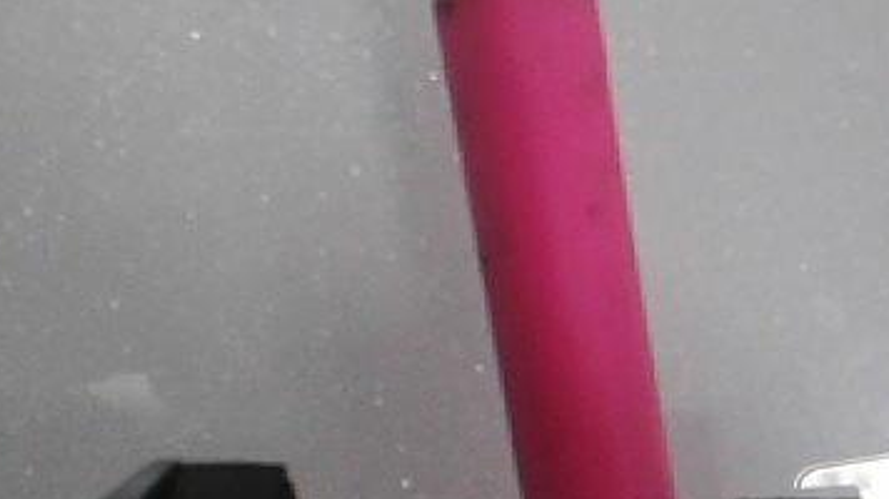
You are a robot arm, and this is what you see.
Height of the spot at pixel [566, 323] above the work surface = 1.7 centimeters
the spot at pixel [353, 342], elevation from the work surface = 0.0 centimeters
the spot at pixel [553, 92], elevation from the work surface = 1.8 centimeters
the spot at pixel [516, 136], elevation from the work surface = 1.7 centimeters
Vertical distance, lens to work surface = 12.6 centimeters
